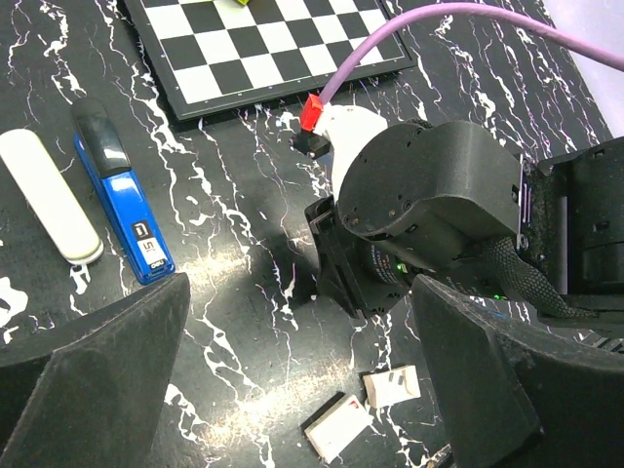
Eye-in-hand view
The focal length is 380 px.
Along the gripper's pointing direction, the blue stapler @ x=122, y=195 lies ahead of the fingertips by 13 centimeters.
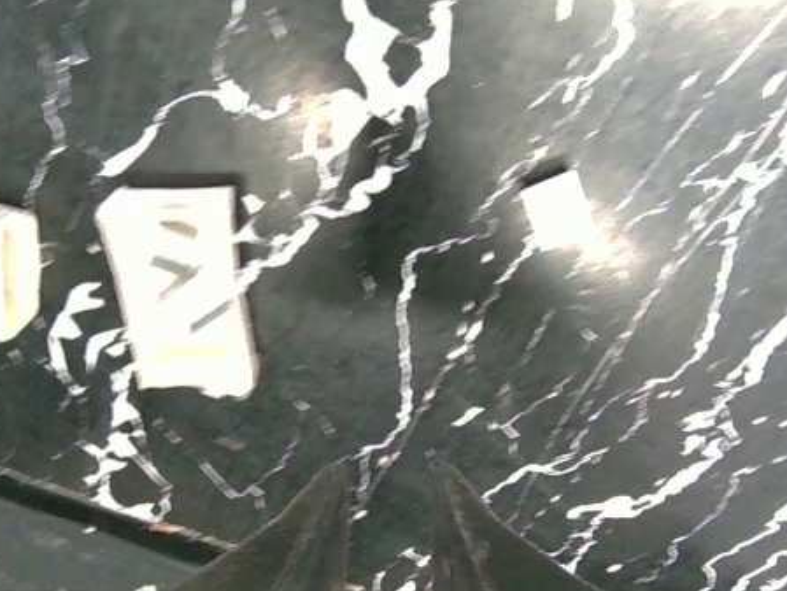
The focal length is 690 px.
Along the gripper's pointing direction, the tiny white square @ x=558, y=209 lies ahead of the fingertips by 6 centimeters.
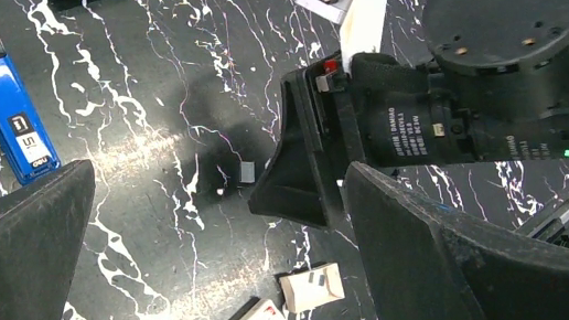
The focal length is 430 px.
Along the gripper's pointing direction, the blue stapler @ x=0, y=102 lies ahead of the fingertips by 11 centimeters.
